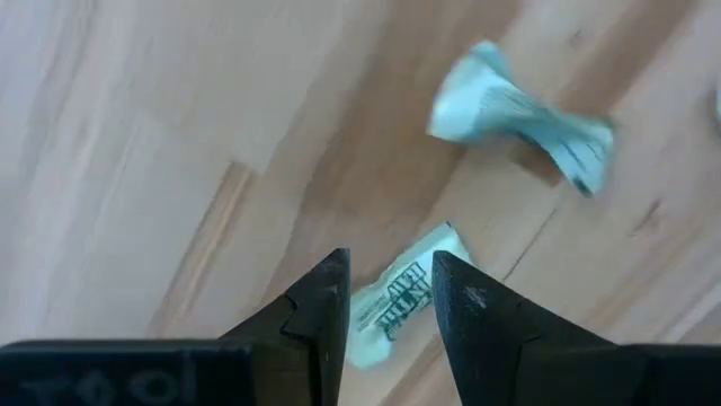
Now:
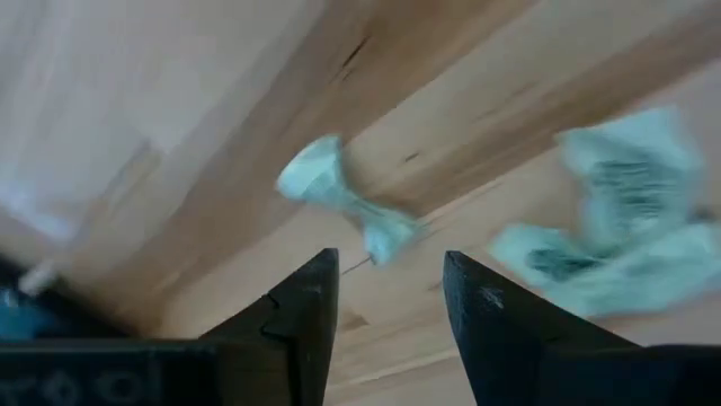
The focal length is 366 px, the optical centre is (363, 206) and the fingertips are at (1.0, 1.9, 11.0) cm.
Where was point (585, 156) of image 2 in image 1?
out of view
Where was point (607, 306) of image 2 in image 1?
out of view
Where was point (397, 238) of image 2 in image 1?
[605, 145]
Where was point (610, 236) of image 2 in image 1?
out of view
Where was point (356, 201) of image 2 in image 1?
[540, 110]
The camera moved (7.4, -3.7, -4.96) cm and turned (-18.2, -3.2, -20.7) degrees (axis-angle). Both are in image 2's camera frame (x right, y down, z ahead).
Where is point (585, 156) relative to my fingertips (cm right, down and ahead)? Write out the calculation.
Same point in image 1: out of view, so can't triangulate
Depth ≈ 11.7 cm
Right of the camera = (x − centre x) × depth / focal length = (585 − 363) × 11.7 / 366 = 7.1 cm
Down from the camera = (y − centre y) × depth / focal length = (156 − 206) × 11.7 / 366 = -1.6 cm
Offset = (right, down, depth) − fingertips = (7.1, -1.6, 11.7) − (1.0, 1.9, 11.0) = (6.1, -3.5, 0.7) cm
Between the fingers? no
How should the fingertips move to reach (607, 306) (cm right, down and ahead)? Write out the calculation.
Same point in image 1: out of view, so can't triangulate
Depth ≈ 14.5 cm
Right of the camera = (x − centre x) × depth / focal length = (607 − 363) × 14.5 / 366 = 9.7 cm
Down from the camera = (y − centre y) × depth / focal length = (306 − 206) × 14.5 / 366 = 4.0 cm
Offset = (right, down, depth) − fingertips = (9.7, 4.0, 14.5) − (1.0, 1.9, 11.0) = (8.7, 2.1, 3.5) cm
Between the fingers? no
